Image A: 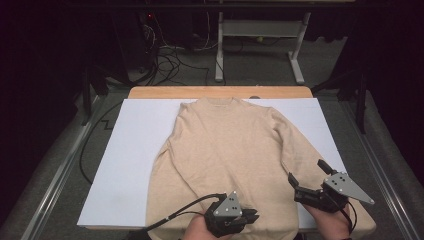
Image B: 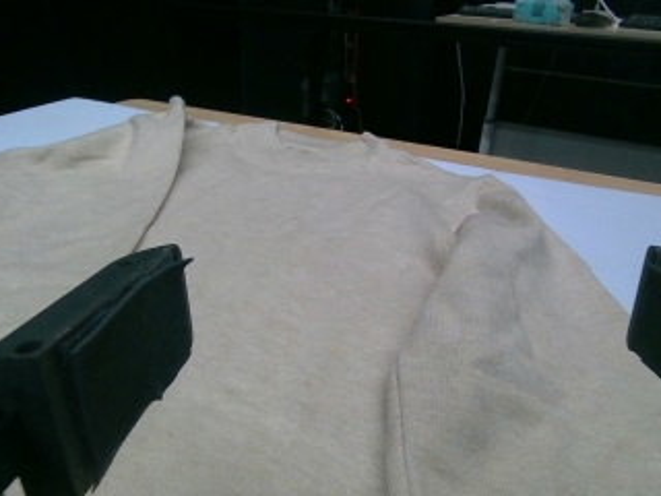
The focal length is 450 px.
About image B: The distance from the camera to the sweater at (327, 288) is 10.6 inches.
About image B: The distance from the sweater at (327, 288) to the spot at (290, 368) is 2.6 inches.
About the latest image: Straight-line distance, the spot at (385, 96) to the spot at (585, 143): 32.7 inches.
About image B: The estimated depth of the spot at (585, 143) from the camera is 58.2 inches.
